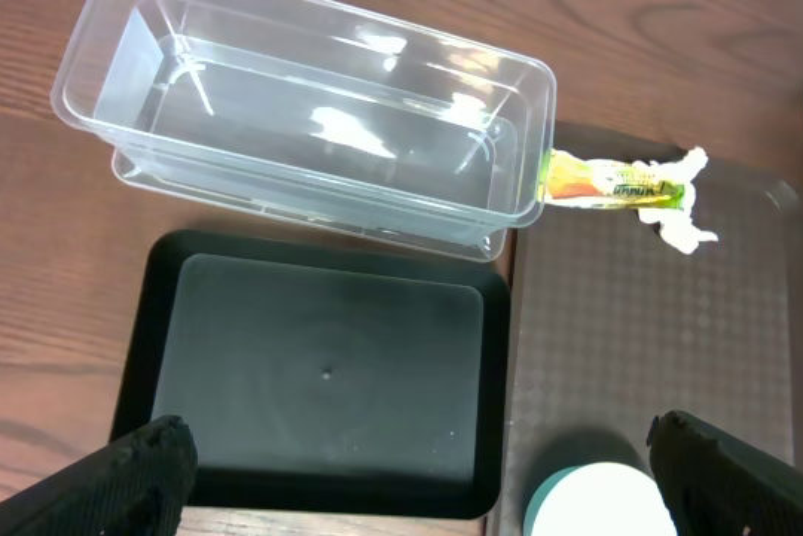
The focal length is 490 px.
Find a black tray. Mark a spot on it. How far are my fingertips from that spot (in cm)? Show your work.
Where the fingertips would meet: pixel (412, 440), depth: about 9.5 cm
Black tray: pixel (320, 352), depth: about 38.3 cm
Ahead = object depth - fingertip depth = 38.3 - 9.5 = 28.8 cm
Right of the fingertips: about -7.6 cm
Down from the fingertips: about 3.2 cm
Total distance = sqrt(ahead^2 + right^2 + down^2) = sqrt(28.8^2 + (-7.6)^2 + 3.2^2) = 30.0 cm
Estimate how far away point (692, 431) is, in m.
0.083
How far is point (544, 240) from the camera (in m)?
0.434
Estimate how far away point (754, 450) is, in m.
0.074
